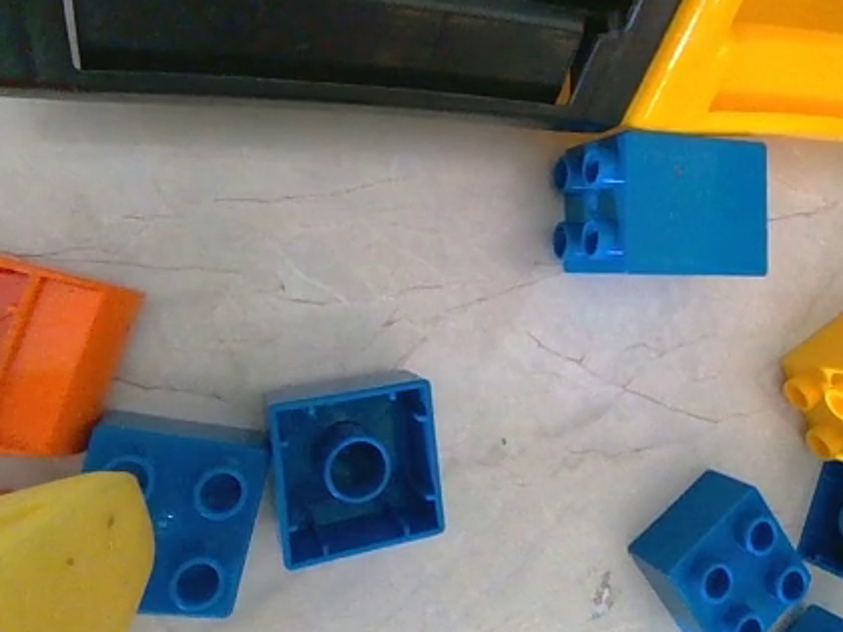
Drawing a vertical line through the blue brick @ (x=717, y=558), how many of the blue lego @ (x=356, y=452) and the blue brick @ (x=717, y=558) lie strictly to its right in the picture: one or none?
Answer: none
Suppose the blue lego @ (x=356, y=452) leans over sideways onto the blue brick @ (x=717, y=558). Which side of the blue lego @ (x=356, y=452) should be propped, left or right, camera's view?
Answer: right
